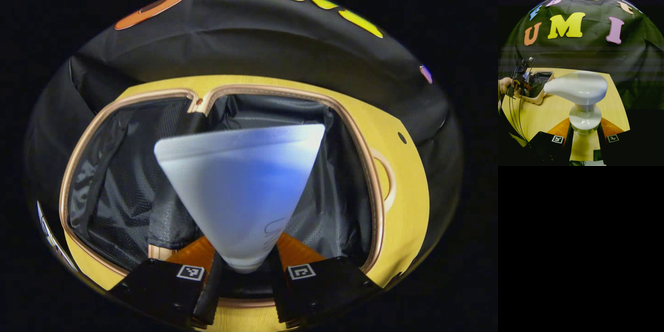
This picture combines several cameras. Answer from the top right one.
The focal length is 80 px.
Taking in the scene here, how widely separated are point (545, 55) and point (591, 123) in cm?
87.4

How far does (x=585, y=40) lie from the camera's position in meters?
0.634

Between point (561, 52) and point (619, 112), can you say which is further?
point (561, 52)

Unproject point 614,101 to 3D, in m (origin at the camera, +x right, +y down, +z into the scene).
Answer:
(0.231, 0.145, 0.501)

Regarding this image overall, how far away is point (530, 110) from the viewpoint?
14.84 inches

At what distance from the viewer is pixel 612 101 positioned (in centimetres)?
50.1

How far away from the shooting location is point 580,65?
0.799m

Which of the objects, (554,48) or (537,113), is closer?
(537,113)

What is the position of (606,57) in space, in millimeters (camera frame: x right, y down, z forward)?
(253, -299, 721)

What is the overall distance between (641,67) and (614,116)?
78.5cm

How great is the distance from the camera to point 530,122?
315mm

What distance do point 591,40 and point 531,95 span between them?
701 millimetres

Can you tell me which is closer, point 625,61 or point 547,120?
point 547,120

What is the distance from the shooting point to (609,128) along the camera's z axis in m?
0.090

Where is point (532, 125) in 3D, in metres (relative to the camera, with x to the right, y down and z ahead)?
(-0.267, 0.249, 0.305)

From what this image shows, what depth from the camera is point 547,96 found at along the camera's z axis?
496mm

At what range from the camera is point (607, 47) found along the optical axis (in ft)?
2.155

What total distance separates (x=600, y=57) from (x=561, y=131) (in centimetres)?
77.1

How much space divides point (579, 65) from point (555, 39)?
405 millimetres

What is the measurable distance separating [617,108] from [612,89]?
20.4 centimetres

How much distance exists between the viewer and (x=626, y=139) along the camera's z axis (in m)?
0.053

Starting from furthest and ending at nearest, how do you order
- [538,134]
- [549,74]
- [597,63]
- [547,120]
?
[597,63] > [549,74] > [547,120] > [538,134]

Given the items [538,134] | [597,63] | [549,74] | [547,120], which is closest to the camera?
[538,134]
